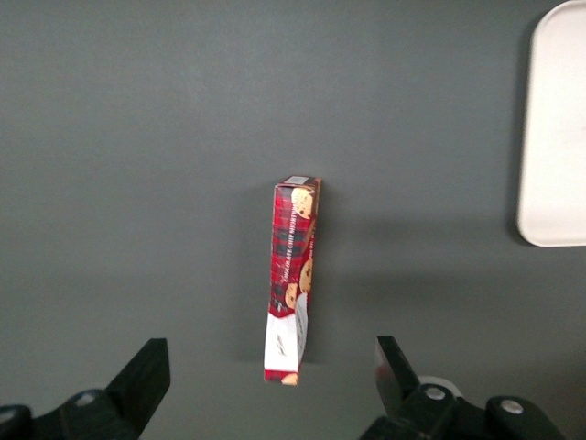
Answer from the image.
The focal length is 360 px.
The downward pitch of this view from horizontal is 76 deg.
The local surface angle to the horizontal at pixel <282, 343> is 3 deg.
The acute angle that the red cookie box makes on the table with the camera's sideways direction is 86 deg.
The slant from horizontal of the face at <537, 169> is 0 deg.
